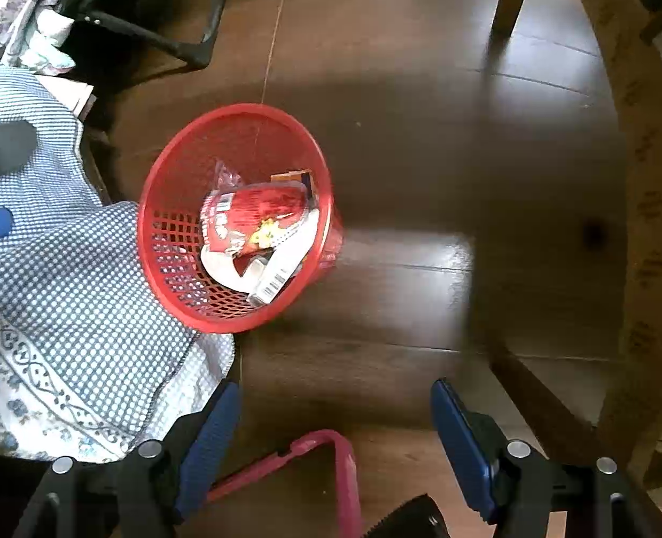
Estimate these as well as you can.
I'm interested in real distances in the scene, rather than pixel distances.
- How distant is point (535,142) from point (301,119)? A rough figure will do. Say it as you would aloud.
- thirty-three centimetres
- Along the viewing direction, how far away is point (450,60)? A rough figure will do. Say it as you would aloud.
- thirty-nine centimetres
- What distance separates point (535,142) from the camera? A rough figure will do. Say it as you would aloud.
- thirty-seven centimetres
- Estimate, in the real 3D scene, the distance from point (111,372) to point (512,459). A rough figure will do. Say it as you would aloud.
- twenty-six centimetres
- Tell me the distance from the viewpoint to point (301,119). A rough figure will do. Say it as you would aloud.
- forty-five centimetres
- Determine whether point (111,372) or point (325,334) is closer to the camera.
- point (111,372)
